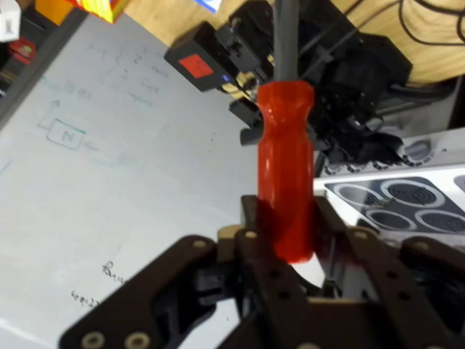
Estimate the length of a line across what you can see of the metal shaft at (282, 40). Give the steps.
True size ≈ 1.1 cm
Opposite edges: (273, 40), (297, 40)
Apparent size = 297 − 273 = 24 px
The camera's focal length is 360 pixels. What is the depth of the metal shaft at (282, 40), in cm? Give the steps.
Depth = focal length × true size / apparent size = 360 × 1.1 / 24 = 16.5 cm
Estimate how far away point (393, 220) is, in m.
0.950
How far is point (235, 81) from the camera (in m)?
0.680
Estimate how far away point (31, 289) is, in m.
1.051
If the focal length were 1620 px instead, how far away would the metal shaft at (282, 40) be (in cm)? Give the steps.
Depth = focal length × true size / apparent size = 1620 × 1.1 / 24 = 74.3 cm
